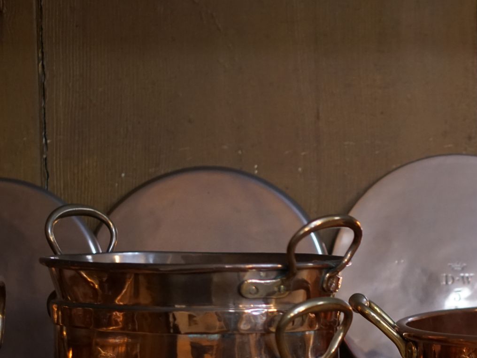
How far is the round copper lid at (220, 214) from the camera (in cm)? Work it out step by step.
Edges: (108, 215), (306, 215)
Real size ≈ 19.3 cm
Size in pixels = 306 − 108 = 198 px
Focal length ≈ 2110 px
Distance from the camera = focal length × real size / size in pixels = 2110 × 19.3 / 198 = 205.7 cm
